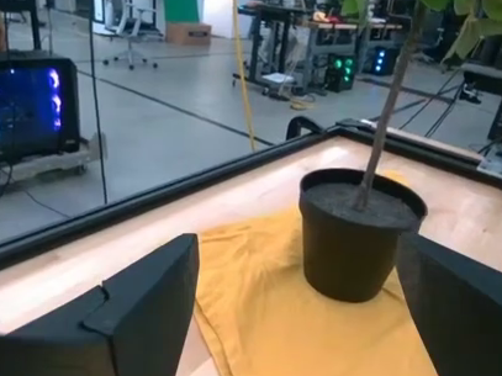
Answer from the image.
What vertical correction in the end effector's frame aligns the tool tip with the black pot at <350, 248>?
4.4 inches down.
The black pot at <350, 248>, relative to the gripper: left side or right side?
Right.
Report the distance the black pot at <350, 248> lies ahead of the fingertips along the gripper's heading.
Approximately 8.1 inches.
